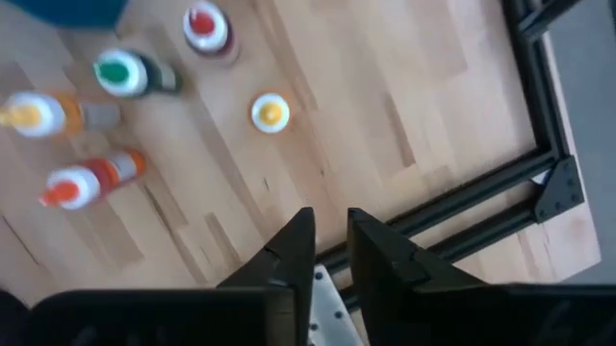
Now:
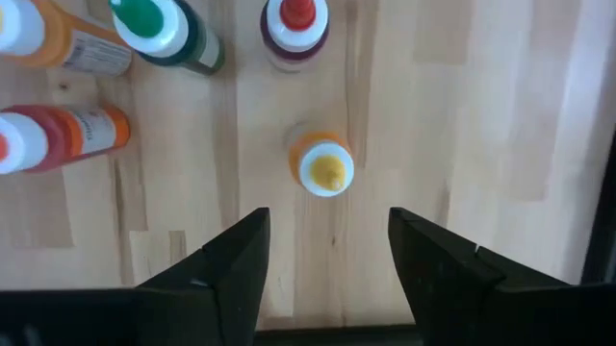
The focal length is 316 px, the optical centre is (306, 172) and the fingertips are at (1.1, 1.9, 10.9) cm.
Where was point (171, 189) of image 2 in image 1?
[190, 186]
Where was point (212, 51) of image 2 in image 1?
[169, 76]
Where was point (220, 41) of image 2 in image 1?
[173, 67]
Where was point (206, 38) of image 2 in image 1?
[160, 69]
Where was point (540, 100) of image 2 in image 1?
out of view
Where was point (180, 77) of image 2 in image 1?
[157, 105]
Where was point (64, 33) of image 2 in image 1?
[75, 107]
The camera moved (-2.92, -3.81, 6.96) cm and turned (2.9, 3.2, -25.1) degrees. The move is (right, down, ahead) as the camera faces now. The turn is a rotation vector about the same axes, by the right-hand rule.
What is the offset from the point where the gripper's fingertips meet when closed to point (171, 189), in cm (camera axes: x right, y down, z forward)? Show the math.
Match in image 1: (190, 186)
Lens distortion: small
With the camera's turn undone = (190, 186) rotated by (-2.9, -3.2, 25.1) degrees = (172, 146)
Shift in y = 146 − 189 = -43 px
Pixels from centre = 146 − 172 = -26 px
Depth = (focal length × move down − pixels from centre × move ahead) / shift = (316 × (-3.81) − (-26) × 6.96) / (-43) = (-1203.96 − (-180.96)) / (-43) = -1023 / (-43) = 23.8 cm
Right of the camera = (x − centre x) × depth / focal length = (171 − 306) × 23.8 / 316 = -10.2 cm
Down from the camera = (y − centre y) × depth / focal length = (189 − 172) × 23.8 / 316 = 1.3 cm
Offset = (right, down, depth) − fingertips = (-10.2, 1.3, 23.8) − (1.1, 1.9, 10.9) = (-11.3, -0.6, 12.9) cm
Is that point where the fingertips would close? no
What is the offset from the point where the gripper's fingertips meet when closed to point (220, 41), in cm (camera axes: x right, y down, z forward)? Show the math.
Match in image 1: (173, 67)
Lens distortion: small, but the point shifts too little to triangulate reliably
Depth ≈ 21.7 cm
Right of the camera = (x − centre x) × depth / focal length = (220 − 306) × 21.7 / 316 = -5.9 cm
Down from the camera = (y − centre y) × depth / focal length = (41 − 172) × 21.7 / 316 = -9.0 cm
Offset = (right, down, depth) − fingertips = (-5.9, -9.0, 21.7) − (1.1, 1.9, 10.9) = (-7.0, -10.9, 10.8) cm
Is that point where the fingertips would close? no
